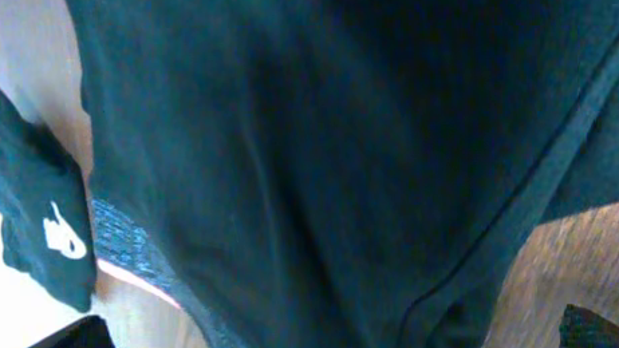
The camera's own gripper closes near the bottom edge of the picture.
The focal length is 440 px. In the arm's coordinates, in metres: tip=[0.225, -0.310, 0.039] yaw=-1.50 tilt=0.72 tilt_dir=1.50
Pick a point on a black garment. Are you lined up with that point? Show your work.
Black garment: at (336, 114)
Spot straight below the gripper: (382, 290)
Error right in the picture ~ -0.019 m
Error up in the picture ~ 0.043 m
Picture right, in the arm's axes = (cos(yaw), sin(yaw)) = (cos(-1.50), sin(-1.50)) = (0.071, -0.997)
Picture up, in the arm's axes = (-sin(yaw), cos(yaw)) = (0.997, 0.071)
Move = error right * picture right + error up * picture up = -0.019 * (0.071, -0.997) + 0.043 * (0.997, 0.071) = (0.042, 0.022) m
New position = tip + move = (0.225, -0.310) + (0.042, 0.022) = (0.267, -0.288) m
Distance to move = sqrt(0.042**2 + 0.022**2) = 0.047 m
Lined up (within 0.02 m)? 0.047 >= 0.02, so no
